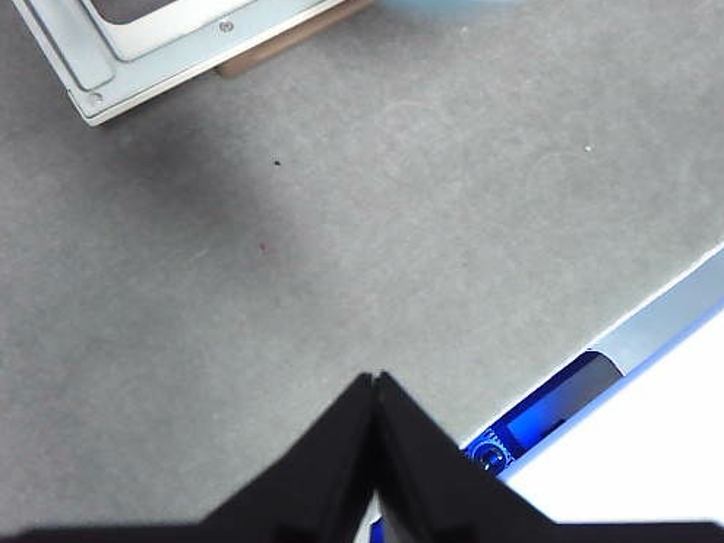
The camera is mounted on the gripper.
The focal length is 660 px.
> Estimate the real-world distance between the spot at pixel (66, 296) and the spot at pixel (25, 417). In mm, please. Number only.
62
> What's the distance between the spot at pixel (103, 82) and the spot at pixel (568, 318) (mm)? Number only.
273
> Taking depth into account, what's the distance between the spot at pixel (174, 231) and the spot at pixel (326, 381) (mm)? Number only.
115
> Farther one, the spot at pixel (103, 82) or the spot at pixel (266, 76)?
spot at pixel (266, 76)
